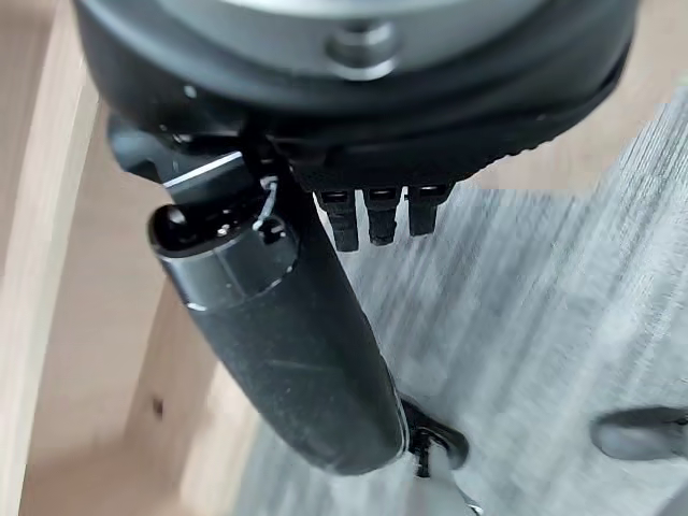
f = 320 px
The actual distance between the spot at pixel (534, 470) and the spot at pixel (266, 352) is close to 63.4 cm.
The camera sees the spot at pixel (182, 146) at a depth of 6.0 cm.
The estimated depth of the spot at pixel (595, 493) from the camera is 50.1 cm.
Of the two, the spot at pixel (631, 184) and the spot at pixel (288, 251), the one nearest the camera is the spot at pixel (288, 251).
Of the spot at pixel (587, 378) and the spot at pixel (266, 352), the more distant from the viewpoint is the spot at pixel (587, 378).
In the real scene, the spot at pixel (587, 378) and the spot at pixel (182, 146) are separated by 62.2 cm, point to point.
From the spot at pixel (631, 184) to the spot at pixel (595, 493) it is 47.2 cm.
